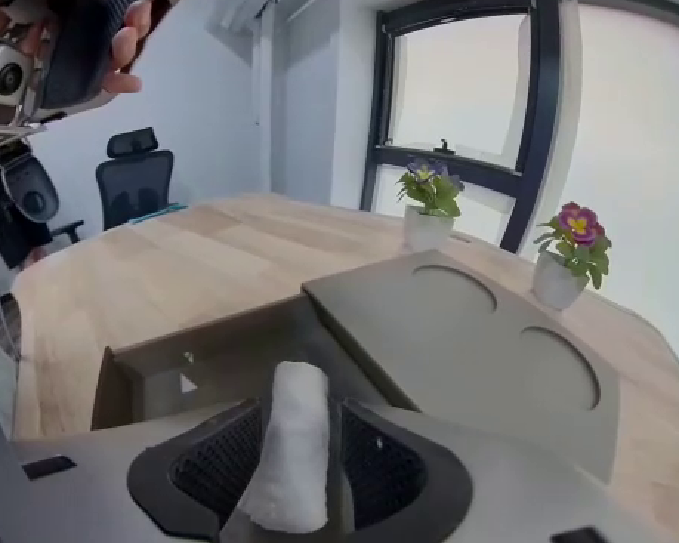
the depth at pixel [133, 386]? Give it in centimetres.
10.6 centimetres.
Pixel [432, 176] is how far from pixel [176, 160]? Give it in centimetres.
The distance is about 188.3 centimetres.
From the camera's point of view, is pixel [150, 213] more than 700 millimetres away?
yes
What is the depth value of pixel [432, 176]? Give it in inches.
Maybe 12.6 inches.
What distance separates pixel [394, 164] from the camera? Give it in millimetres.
1283 millimetres from the camera.
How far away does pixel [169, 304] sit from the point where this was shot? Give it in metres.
It's roughly 0.199 metres from the lens.
